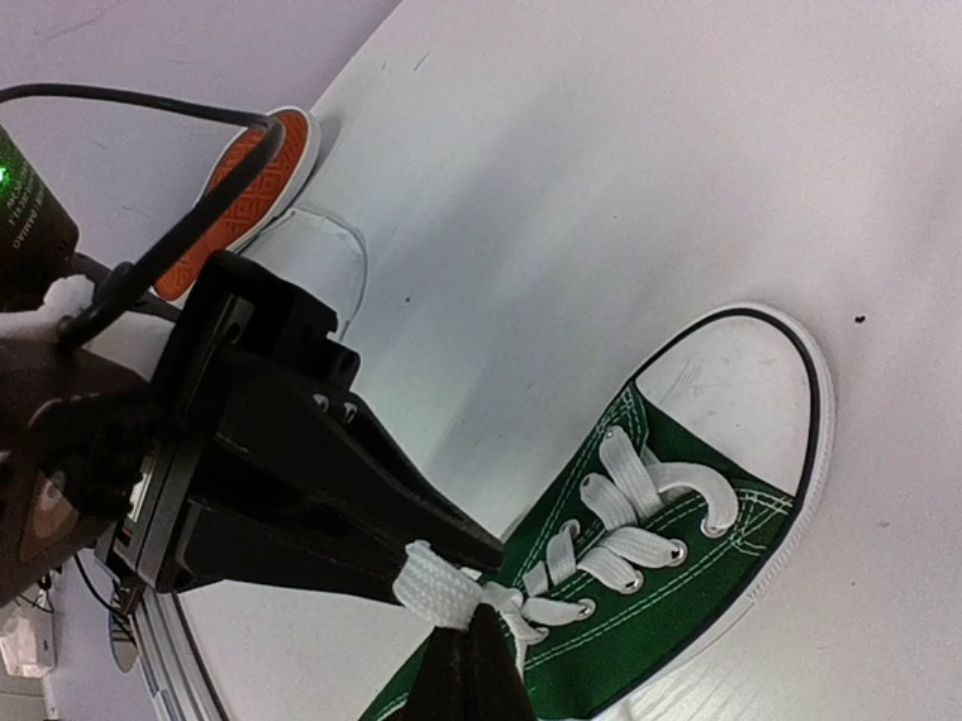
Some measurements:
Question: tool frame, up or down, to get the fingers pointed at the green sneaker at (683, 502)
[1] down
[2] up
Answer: 1

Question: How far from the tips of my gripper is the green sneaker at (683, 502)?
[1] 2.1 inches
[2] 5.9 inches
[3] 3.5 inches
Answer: 3

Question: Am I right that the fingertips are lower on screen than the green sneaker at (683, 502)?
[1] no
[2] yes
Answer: 2

